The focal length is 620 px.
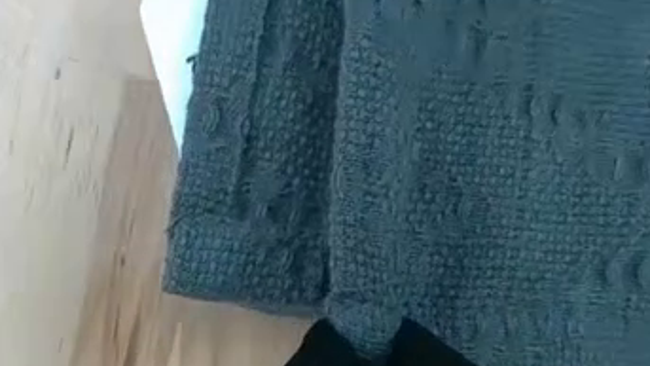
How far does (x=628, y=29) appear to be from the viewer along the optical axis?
5.01 inches

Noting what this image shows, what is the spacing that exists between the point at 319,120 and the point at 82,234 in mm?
55

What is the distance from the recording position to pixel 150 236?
0.127m

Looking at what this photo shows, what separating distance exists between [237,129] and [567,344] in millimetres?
75

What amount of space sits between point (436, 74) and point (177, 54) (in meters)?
0.051

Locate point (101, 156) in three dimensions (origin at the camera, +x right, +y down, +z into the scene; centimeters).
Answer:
(-4.7, -0.5, 12.8)

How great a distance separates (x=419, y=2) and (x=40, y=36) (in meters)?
0.078

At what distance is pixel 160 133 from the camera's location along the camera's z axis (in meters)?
0.129

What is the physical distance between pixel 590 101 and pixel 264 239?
70mm

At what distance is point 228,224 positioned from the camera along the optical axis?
0.378 ft

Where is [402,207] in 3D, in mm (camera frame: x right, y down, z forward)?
(15, 5, 116)

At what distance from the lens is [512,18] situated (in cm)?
12.6

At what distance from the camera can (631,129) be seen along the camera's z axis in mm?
124

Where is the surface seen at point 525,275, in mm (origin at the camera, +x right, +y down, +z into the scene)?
(38, 18, 117)

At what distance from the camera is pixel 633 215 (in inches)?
4.74

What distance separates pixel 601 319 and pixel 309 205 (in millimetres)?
60

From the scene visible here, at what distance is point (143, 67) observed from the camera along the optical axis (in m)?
0.130

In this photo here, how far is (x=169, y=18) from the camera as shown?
0.126 m
